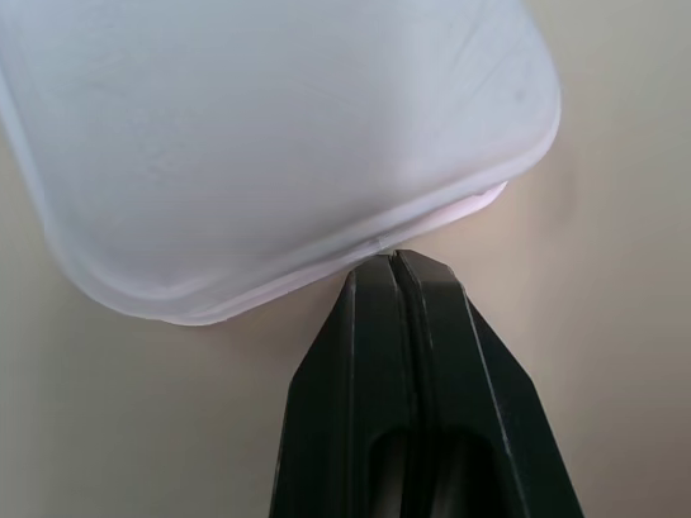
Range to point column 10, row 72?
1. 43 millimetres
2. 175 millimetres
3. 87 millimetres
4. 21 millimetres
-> 3
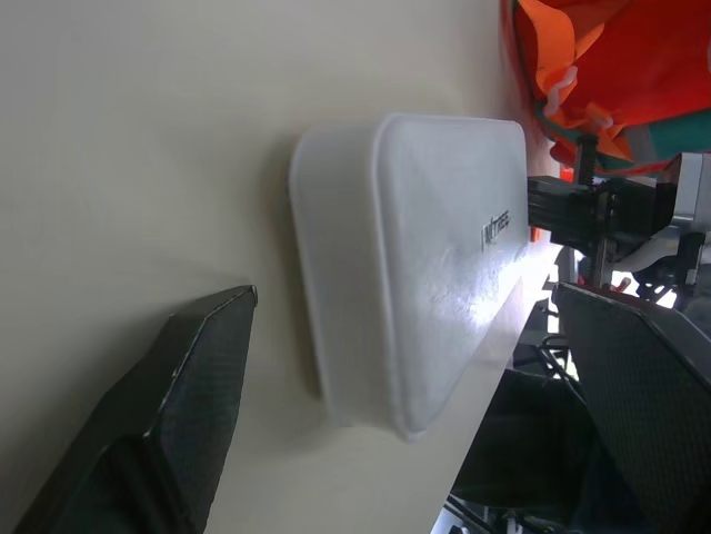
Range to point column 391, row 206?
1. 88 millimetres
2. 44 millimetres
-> 1
